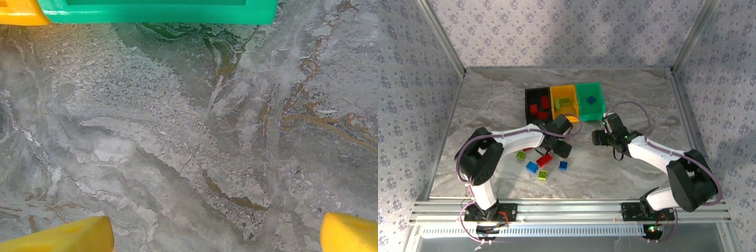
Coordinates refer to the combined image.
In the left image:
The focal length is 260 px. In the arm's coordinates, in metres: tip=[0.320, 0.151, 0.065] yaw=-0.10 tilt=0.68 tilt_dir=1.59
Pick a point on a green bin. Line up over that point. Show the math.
Green bin: at (154, 14)
Spot straight below the gripper: (225, 215)
Gap right in the picture ≈ -0.031 m
Gap up in the picture ≈ 0.102 m
Picture right, in the arm's axes = (cos(yaw), sin(yaw)) = (cos(-0.10), sin(-0.10)) = (0.995, -0.100)
Picture up, in the arm's axes = (-sin(yaw), cos(yaw)) = (0.100, 0.995)
Move = gap right · picture right + gap up · picture up = -0.031 · (0.995, -0.100) + 0.102 · (0.100, 0.995) = (-0.021, 0.105) m
New position = tip + move = (0.320, 0.151) + (-0.021, 0.105) = (0.299, 0.256) m
Distance to move = √((-0.021)² + 0.105²) = 0.107 m
Lined up to begin with (within 0.02 m)? 0.107 ≥ 0.02, so no
